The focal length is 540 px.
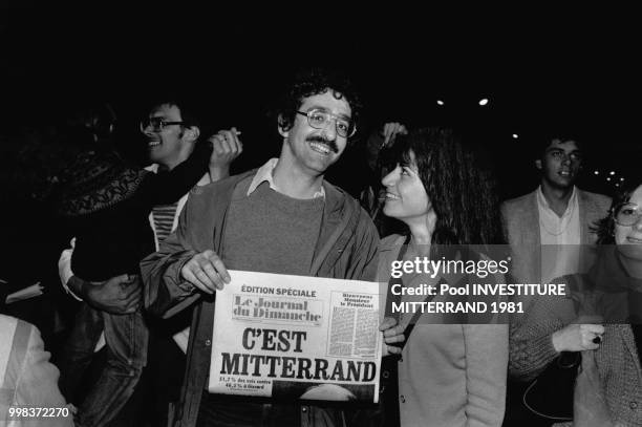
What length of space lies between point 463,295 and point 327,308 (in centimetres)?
57

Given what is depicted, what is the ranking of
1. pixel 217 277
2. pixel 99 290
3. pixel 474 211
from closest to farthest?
1. pixel 217 277
2. pixel 474 211
3. pixel 99 290

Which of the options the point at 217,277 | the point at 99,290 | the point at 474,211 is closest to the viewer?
the point at 217,277

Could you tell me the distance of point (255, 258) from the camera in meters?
2.37

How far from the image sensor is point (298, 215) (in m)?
2.51

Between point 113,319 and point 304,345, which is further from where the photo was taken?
point 113,319

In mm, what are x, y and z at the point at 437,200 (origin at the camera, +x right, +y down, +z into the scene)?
(531, -57, 2441)

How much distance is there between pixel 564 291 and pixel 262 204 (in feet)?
5.45

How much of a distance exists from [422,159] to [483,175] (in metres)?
0.29

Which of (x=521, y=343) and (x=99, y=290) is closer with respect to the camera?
(x=521, y=343)

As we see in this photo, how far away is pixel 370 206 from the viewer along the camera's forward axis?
11.5 ft

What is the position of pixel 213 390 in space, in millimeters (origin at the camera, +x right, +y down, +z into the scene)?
(-412, 680, 2062)

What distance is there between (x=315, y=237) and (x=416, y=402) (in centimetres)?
83

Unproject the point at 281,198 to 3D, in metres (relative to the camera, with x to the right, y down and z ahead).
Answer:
(-0.19, -0.07, 2.54)

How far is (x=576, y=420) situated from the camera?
7.78ft

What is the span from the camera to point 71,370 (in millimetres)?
3188

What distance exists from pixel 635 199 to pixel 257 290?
1.91 metres

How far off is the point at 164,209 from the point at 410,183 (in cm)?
162

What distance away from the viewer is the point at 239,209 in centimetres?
246

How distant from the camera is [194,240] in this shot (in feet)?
7.80

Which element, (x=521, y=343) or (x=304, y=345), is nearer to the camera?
(x=304, y=345)

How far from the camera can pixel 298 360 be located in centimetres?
211

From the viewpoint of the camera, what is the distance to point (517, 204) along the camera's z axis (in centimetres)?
497
